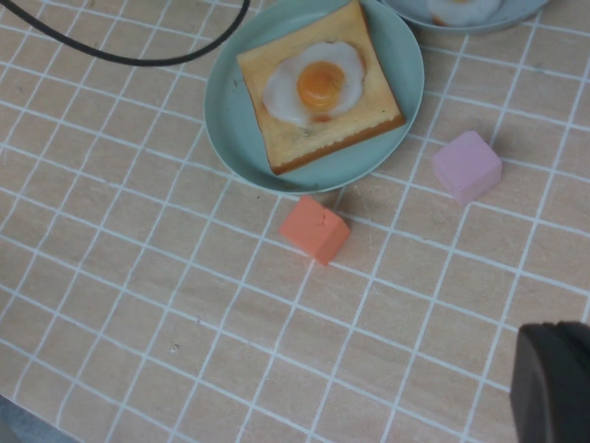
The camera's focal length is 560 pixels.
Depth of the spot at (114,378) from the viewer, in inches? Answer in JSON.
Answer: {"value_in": 18}
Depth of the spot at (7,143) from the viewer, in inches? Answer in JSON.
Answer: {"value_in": 22}
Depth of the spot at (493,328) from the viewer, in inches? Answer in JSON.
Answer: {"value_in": 15}
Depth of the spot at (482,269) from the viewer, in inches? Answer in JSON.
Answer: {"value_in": 15}
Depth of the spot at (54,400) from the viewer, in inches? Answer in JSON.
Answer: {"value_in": 18}
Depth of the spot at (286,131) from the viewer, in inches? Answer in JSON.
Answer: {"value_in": 18}
